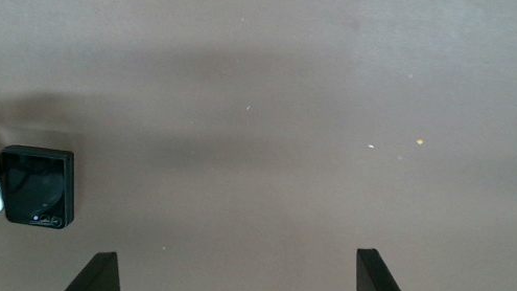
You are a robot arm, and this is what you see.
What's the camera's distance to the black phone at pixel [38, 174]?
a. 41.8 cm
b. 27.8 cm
a. 41.8 cm
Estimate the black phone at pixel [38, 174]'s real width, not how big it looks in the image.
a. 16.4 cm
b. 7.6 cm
b. 7.6 cm
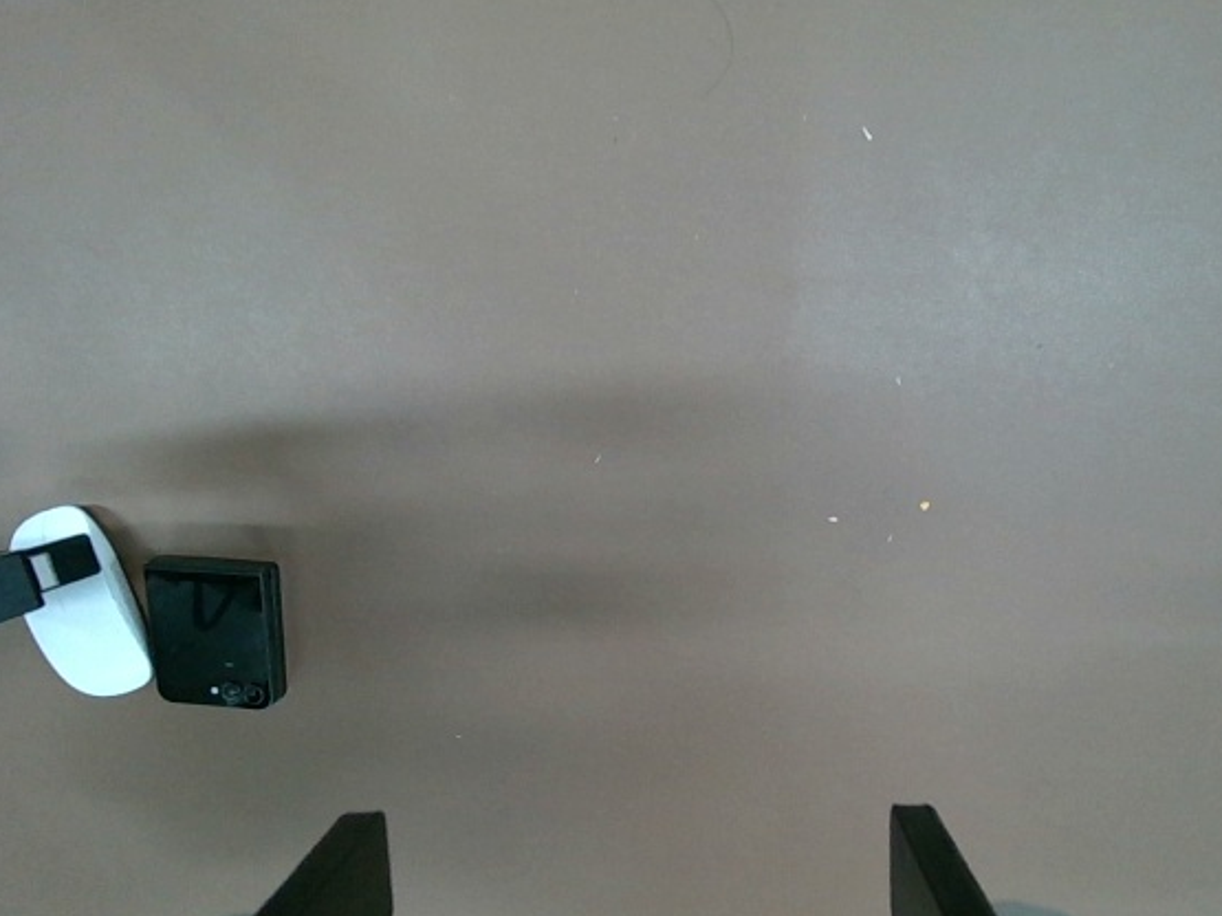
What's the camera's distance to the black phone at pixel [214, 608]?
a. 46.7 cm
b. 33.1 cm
a. 46.7 cm
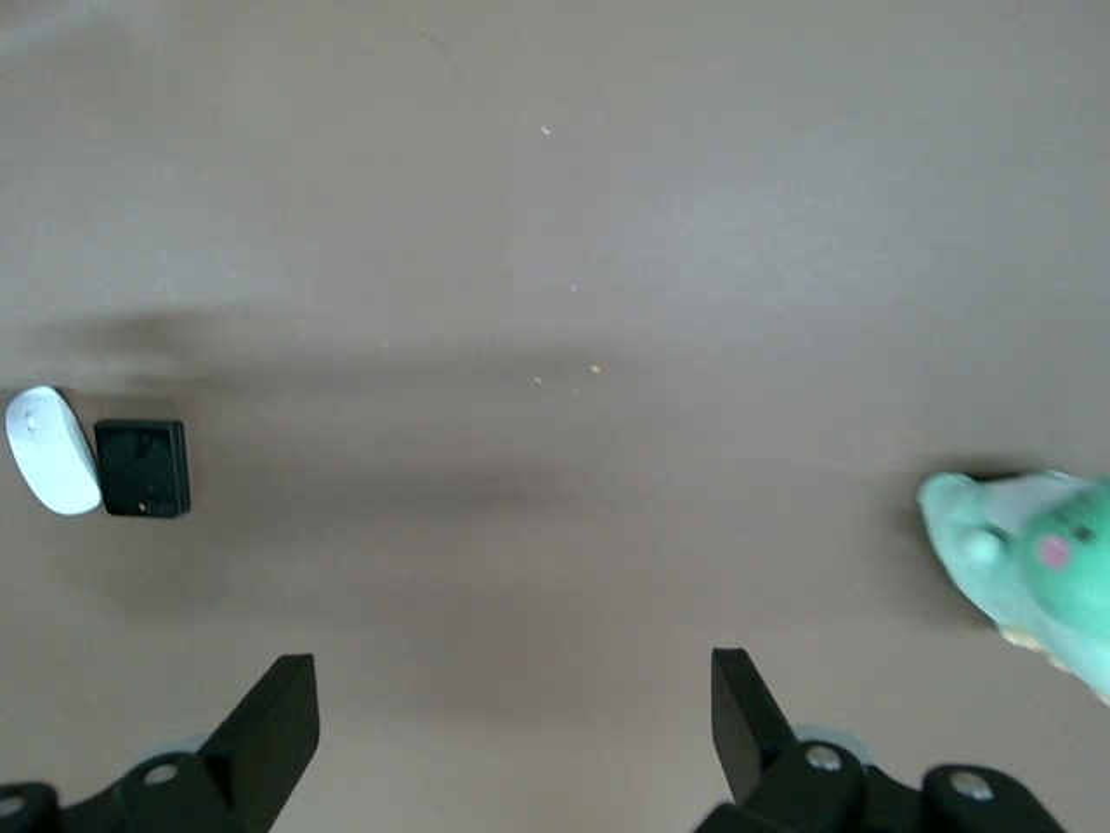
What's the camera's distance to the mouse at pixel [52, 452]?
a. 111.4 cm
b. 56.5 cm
b. 56.5 cm
